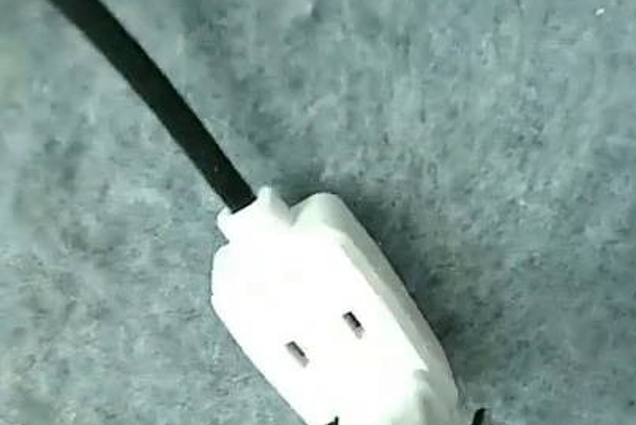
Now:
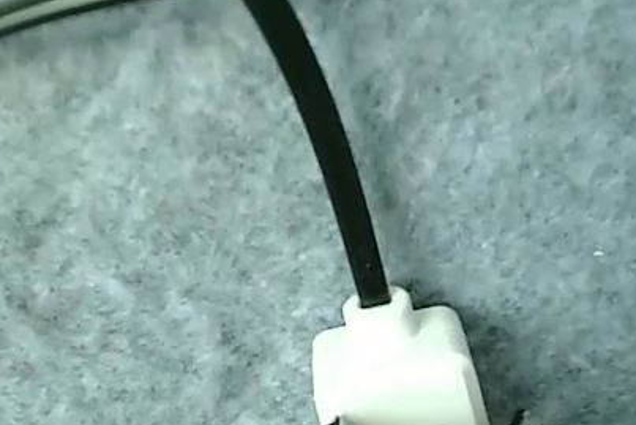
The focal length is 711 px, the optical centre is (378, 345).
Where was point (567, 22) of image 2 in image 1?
out of view
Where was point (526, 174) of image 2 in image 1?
out of view
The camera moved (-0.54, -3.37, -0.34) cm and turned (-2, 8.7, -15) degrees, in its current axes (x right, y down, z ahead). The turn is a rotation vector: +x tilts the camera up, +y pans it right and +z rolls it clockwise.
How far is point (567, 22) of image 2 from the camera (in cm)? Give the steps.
Same point in image 1: out of view, so can't triangulate
Estimated depth: about 10.3 cm
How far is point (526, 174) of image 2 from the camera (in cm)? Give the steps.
Same point in image 1: out of view, so can't triangulate
Estimated depth: about 11.7 cm
